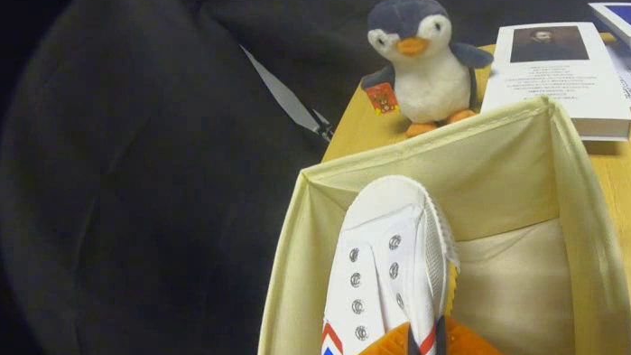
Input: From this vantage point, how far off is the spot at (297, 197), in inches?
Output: I'd estimate 9.2 inches.
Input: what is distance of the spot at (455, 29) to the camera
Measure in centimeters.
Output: I'd say 55.0 centimeters.
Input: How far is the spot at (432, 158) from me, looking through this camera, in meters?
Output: I'd say 0.183 meters.
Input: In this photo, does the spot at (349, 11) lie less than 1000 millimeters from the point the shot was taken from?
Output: Yes.
